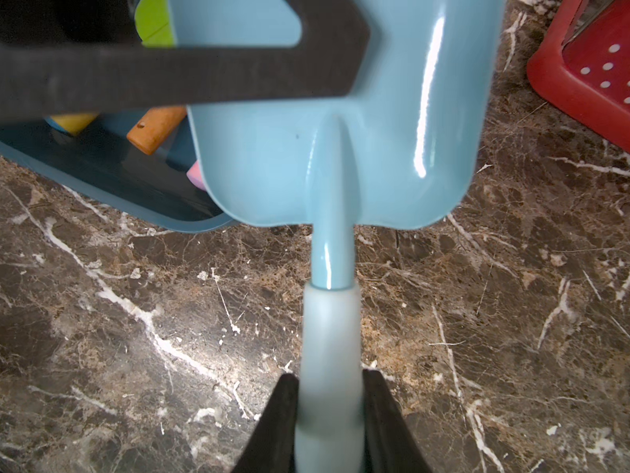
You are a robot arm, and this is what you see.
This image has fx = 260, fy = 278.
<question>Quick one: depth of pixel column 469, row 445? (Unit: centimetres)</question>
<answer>Around 23.3 cm.</answer>
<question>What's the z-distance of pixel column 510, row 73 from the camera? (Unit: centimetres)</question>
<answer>Roughly 27.0 cm from the viewpoint.</answer>
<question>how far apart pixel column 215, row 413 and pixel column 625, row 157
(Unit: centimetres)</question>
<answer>My estimate is 47.2 cm.</answer>
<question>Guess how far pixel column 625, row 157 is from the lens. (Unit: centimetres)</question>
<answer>Depth: 25.5 cm.</answer>
